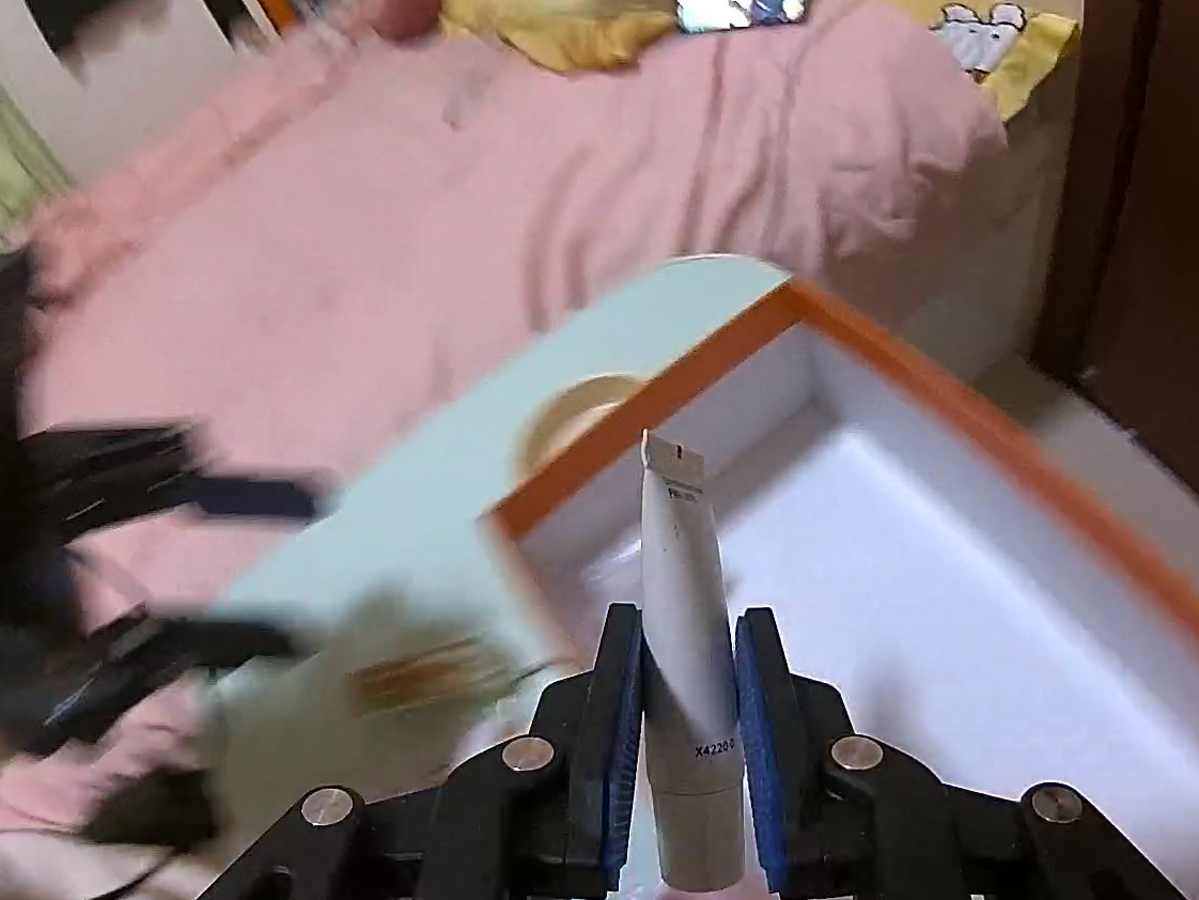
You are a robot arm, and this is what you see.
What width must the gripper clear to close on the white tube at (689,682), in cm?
1.3 cm.
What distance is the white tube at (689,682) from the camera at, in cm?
10.4 cm.
